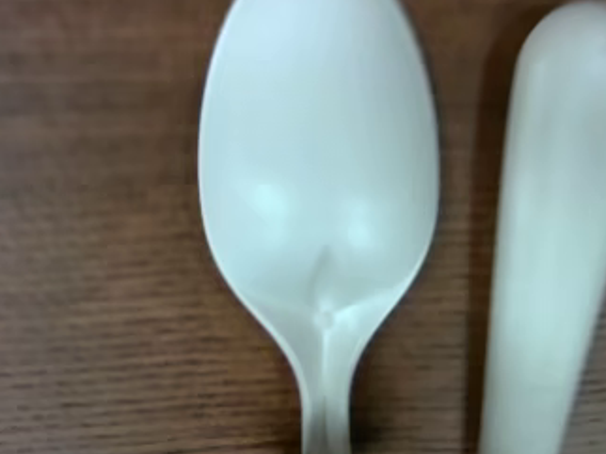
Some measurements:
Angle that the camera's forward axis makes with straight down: 7 deg
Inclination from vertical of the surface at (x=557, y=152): 86 deg
